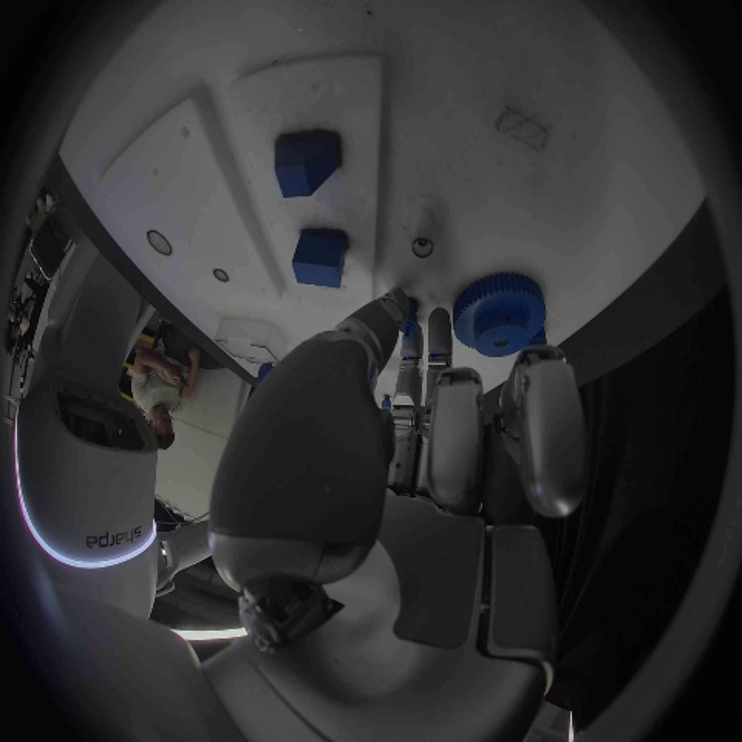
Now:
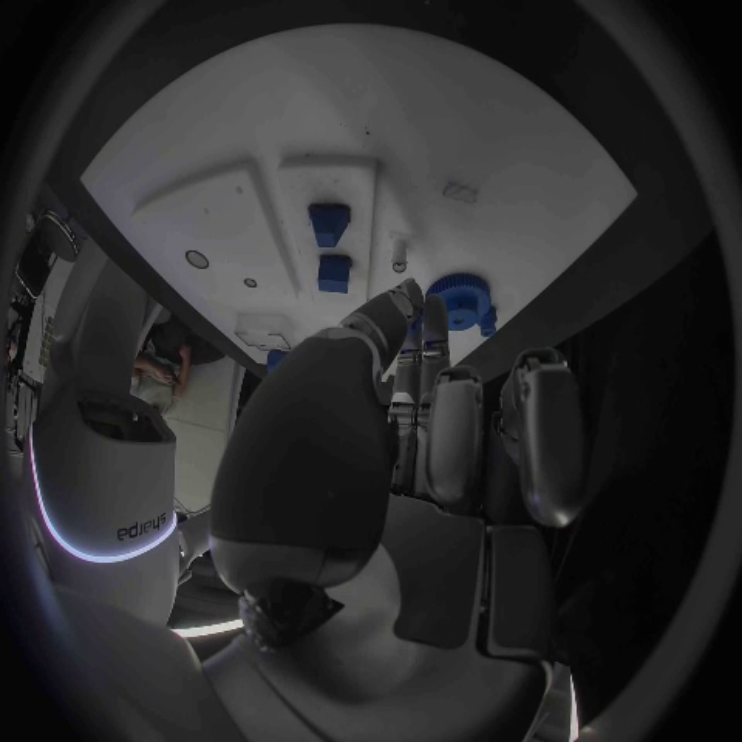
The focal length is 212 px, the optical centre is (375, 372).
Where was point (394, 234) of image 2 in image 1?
[417, 196]
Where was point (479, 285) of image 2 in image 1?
[533, 290]
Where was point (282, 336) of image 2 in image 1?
[267, 348]
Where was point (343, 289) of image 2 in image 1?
[335, 281]
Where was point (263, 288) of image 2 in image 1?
[237, 283]
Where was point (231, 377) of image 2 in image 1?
[239, 386]
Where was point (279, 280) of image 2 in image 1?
[253, 272]
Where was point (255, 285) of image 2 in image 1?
[227, 278]
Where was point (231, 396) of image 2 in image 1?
[238, 404]
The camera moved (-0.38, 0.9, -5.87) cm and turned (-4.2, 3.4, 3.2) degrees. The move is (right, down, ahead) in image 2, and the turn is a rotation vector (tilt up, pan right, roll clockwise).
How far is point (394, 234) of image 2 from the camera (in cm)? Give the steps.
In image 1: (417, 196)
Lens distortion: too large to triangulate
Depth by eye ~ 13.4 cm
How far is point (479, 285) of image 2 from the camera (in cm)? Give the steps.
In image 1: (533, 290)
Lens distortion: too large to triangulate
Depth by eye ~ 15.8 cm
